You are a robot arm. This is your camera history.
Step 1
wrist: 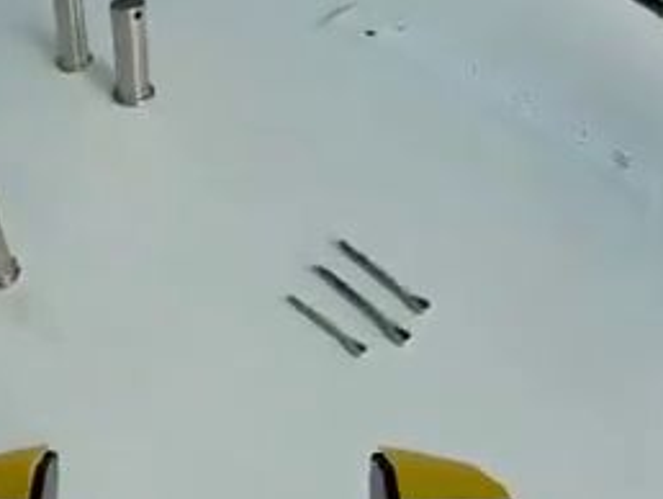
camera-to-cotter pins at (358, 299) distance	237 mm
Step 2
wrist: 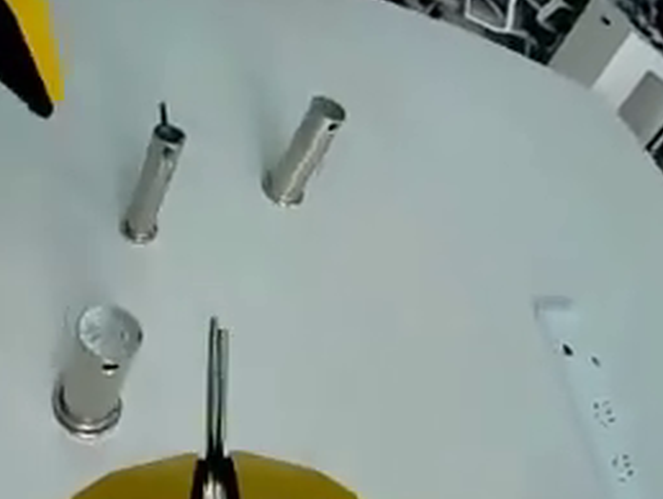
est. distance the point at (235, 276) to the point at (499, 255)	214 mm
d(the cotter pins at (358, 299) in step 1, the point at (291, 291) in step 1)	29 mm
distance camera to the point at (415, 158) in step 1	316 mm
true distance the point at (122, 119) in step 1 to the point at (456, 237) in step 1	196 mm
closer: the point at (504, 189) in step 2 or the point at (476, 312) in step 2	The point at (476, 312) in step 2
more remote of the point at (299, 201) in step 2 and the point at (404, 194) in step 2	The point at (404, 194) in step 2
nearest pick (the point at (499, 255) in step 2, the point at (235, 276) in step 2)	The point at (235, 276) in step 2
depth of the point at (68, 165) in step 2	251 mm
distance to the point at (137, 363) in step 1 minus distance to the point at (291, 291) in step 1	-39 mm
